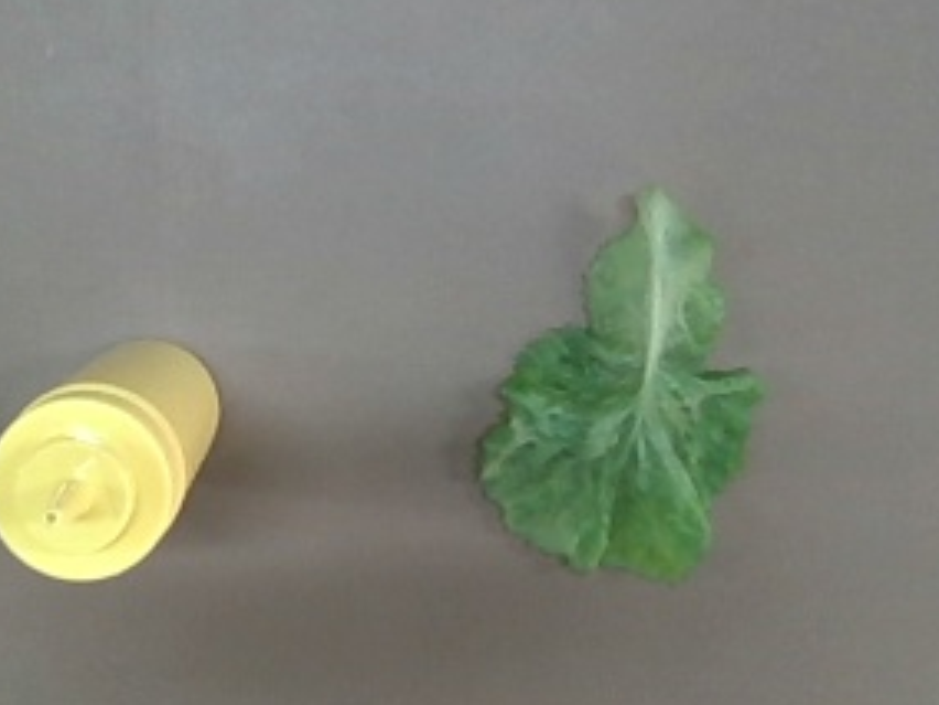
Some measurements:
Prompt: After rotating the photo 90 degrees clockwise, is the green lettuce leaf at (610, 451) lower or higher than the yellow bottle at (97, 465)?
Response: Lower.

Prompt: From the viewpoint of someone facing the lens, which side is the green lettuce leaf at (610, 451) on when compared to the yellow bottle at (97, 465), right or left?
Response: Left.

